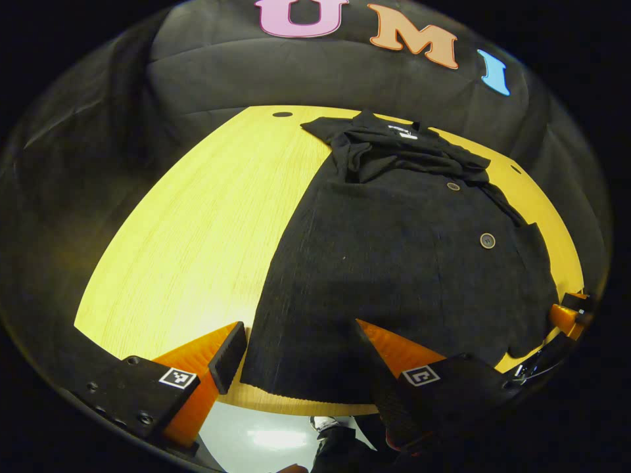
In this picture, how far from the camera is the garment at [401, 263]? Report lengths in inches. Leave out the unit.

6.8

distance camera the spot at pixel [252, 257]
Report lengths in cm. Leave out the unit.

17.7

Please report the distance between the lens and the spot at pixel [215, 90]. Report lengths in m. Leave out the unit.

0.481

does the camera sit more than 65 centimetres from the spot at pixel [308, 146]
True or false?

false

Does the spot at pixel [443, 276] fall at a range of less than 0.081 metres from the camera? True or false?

false

